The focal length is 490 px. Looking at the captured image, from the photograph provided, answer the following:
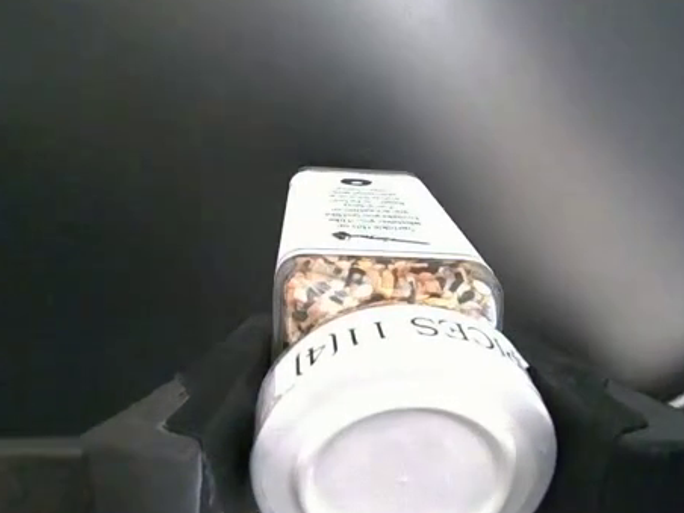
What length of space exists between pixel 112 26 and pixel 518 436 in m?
0.211

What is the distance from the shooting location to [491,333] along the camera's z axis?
8.0 cm

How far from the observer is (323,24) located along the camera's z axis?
0.195m

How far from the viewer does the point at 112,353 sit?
243mm

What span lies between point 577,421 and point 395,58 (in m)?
0.166

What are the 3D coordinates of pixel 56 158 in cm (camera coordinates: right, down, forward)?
(-12.8, -4.4, 21.4)

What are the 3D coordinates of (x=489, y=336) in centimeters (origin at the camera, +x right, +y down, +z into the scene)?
(2.3, 1.3, 7.8)

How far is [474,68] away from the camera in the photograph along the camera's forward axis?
0.653 ft

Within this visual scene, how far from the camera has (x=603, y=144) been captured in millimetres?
207

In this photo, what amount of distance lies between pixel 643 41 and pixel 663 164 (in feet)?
0.165

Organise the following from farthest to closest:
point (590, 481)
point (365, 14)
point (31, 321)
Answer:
point (31, 321), point (365, 14), point (590, 481)

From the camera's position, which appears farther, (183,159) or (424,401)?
(183,159)

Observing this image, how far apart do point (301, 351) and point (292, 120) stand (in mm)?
149

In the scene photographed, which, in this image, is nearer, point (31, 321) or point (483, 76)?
point (483, 76)

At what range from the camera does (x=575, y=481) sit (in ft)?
0.231

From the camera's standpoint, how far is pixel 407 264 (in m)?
0.093

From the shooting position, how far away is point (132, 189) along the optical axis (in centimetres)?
21.7
